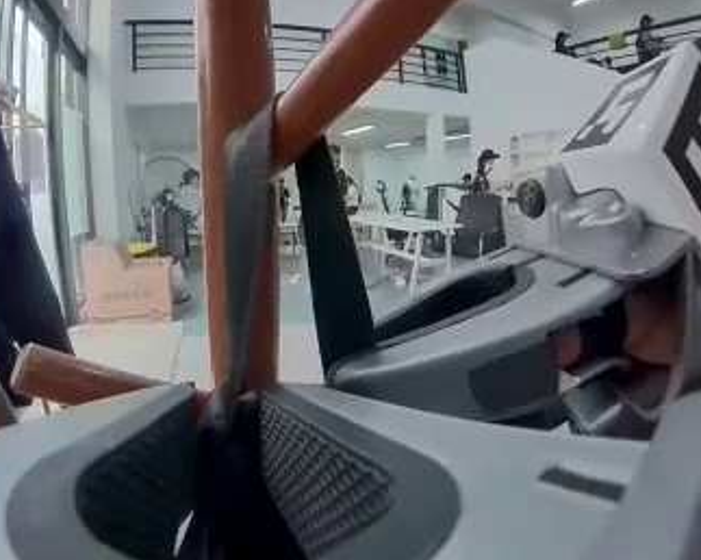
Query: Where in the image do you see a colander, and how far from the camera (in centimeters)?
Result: I can't find the colander in this picture.
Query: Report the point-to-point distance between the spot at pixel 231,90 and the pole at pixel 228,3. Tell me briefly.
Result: Around 3.7 centimeters, point to point.
